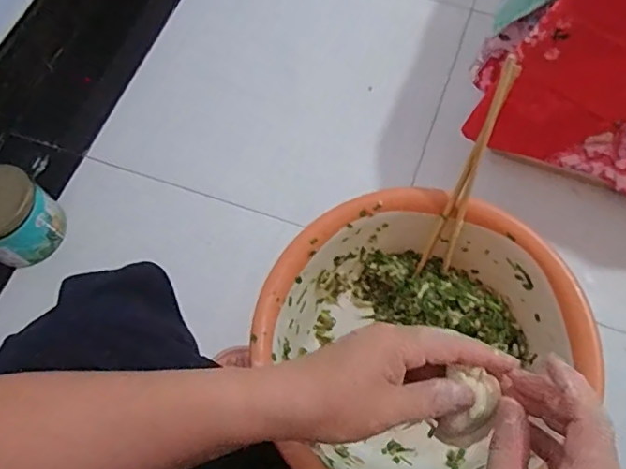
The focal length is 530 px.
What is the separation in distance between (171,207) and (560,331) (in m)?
0.702

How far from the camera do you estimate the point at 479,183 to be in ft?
3.266

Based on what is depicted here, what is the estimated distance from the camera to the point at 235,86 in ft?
3.522

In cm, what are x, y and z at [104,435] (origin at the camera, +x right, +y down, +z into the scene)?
(-11.1, 10.8, 28.5)

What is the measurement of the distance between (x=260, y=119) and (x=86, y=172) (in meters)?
0.340

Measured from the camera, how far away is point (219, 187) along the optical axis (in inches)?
40.56

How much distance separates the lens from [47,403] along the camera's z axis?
0.974 feet

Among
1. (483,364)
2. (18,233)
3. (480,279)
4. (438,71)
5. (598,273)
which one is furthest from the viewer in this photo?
(438,71)

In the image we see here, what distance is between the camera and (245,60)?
1083 mm

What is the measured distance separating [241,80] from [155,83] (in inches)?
6.53

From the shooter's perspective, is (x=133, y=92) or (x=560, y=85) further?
(x=133, y=92)

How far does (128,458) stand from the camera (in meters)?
0.288

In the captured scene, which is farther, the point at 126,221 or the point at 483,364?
the point at 126,221

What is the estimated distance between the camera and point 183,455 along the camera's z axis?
29.2cm

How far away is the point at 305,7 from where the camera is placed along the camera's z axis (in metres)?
1.134

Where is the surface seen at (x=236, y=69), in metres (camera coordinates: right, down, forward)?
(-0.151, -0.327, 1.076)

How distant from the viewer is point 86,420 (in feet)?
0.953

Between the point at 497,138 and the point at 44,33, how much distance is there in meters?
0.845

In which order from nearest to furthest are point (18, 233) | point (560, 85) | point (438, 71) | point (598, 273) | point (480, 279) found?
point (480, 279)
point (560, 85)
point (18, 233)
point (598, 273)
point (438, 71)

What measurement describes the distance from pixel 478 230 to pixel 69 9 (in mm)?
946

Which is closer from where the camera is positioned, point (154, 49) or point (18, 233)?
point (18, 233)

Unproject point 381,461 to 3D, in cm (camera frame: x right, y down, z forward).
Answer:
(6.6, 21.8, 50.1)

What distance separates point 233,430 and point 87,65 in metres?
1.080
